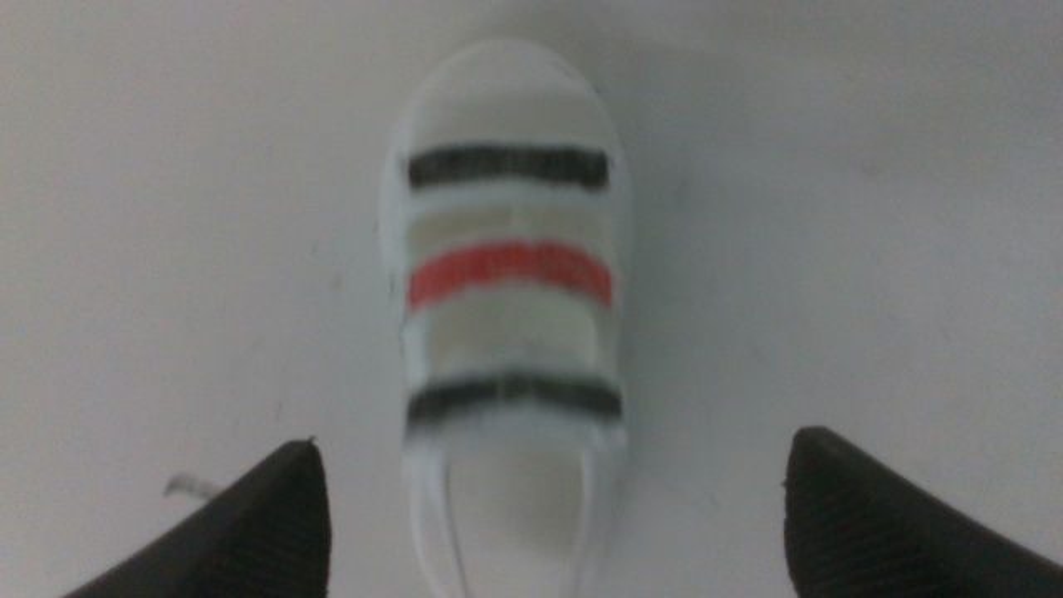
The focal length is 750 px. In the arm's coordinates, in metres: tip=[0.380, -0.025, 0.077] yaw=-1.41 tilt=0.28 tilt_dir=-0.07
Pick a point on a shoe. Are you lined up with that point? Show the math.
Shoe: pixel (505, 299)
Spot straight below the gripper: (549, 433)
Gap right in the picture: about -0.007 m
Gap up in the picture: about 0.026 m
Picture right, in the arm's axes = (cos(yaw), sin(yaw)) = (cos(-1.41), sin(-1.41)) = (0.160, -0.987)
Picture up, in the arm's axes = (-sin(yaw), cos(yaw)) = (0.987, 0.160)
Move = gap right * picture right + gap up * picture up = -0.007 * (0.160, -0.987) + 0.026 * (0.987, 0.160) = (0.025, 0.011) m
Goal = tip + move = (0.380, -0.025) + (0.025, 0.011) = (0.405, -0.014) m
Length of the move = sqrt(0.025^2 + 0.011^2) = 0.027 m
Lined up (within 0.02 m)? 0.027 >= 0.02, so no
